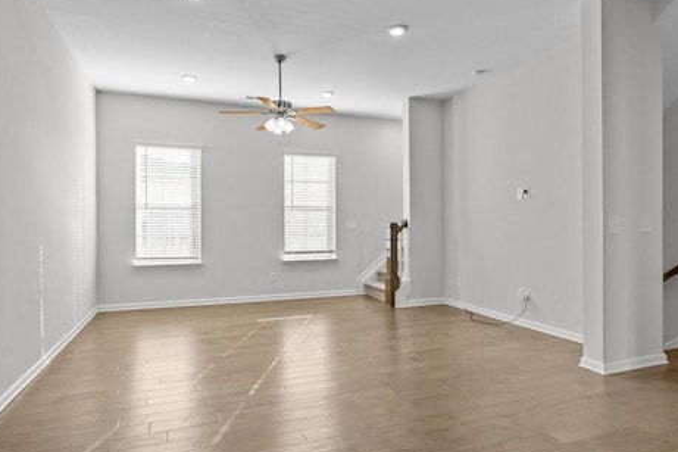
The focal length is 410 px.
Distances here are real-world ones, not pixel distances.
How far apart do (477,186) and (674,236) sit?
2.16 m

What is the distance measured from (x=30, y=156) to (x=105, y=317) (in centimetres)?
285

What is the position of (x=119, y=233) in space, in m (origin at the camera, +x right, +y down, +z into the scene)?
(-3.12, 0.11, 5.75)

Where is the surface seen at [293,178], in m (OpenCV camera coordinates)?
(-0.75, -0.76, 6.69)

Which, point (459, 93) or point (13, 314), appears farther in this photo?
point (459, 93)

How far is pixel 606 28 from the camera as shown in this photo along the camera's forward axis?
3.30 metres

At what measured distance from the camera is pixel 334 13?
12.0ft

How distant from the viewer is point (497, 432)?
7.38ft

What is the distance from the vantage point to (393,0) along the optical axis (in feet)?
11.3

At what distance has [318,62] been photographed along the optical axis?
472 centimetres

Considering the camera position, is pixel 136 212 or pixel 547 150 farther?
pixel 136 212

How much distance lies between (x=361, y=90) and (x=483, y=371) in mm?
4008

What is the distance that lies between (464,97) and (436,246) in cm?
214

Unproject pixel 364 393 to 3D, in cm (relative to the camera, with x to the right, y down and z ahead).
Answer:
(17, 117, 279)

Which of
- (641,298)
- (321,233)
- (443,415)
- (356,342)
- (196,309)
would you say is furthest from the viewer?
(321,233)

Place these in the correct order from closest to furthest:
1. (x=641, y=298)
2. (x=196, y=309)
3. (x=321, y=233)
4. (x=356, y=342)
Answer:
1. (x=641, y=298)
2. (x=356, y=342)
3. (x=196, y=309)
4. (x=321, y=233)

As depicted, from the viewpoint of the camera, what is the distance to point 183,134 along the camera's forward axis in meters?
6.07

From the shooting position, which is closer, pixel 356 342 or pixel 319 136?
pixel 356 342

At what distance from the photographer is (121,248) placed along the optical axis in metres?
5.74

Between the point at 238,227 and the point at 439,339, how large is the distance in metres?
3.56

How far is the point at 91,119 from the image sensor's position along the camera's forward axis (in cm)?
537

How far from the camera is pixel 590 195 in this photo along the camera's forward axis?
3.34 meters

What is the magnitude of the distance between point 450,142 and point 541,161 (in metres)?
1.73
